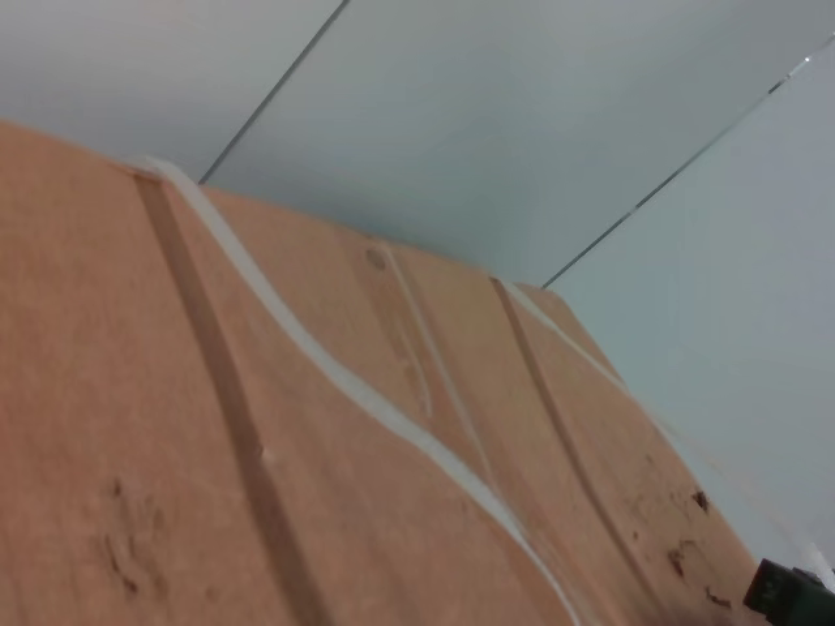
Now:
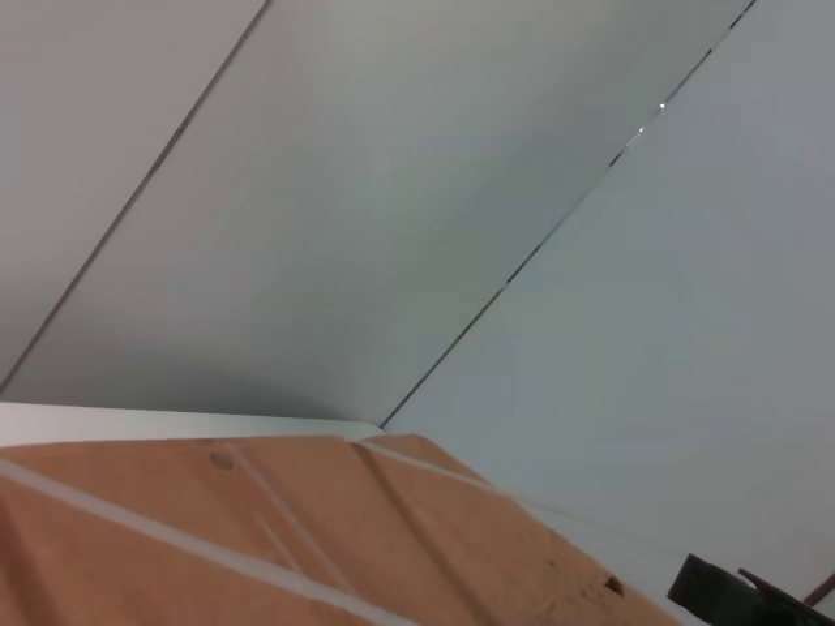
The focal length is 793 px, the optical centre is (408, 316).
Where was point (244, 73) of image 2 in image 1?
out of view
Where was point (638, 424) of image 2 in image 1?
[817, 321]
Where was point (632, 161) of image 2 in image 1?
out of view
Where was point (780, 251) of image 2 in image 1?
out of view
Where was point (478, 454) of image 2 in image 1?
[631, 334]
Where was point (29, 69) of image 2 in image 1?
out of view
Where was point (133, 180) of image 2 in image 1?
out of view
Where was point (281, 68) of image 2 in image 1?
out of view
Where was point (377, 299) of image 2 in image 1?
[553, 159]
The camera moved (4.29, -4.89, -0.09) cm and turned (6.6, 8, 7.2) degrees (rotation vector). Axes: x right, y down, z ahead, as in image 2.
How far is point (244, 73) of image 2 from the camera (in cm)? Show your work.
Same point in image 1: out of view, so can't triangulate
Depth ~ 55.5 cm
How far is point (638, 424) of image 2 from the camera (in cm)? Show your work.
Same point in image 1: (817, 321)
Lens distortion: small
Without the rotation = (817, 321) rotated by (-6.6, -8, -7.2) degrees = (690, 368)
Disparity in y = 368 - 424 = -56 px
Pixels from centre = 368 - 316 = 52 px
Depth = (focal length * move down - pixels from centre * move ahead) / disparity = (793 * (-4.89) - 52 * (-0.09)) / (-56) = (-3877.77 - (-4.68)) / (-56) = -3873.09 / (-56) = 69.2 cm
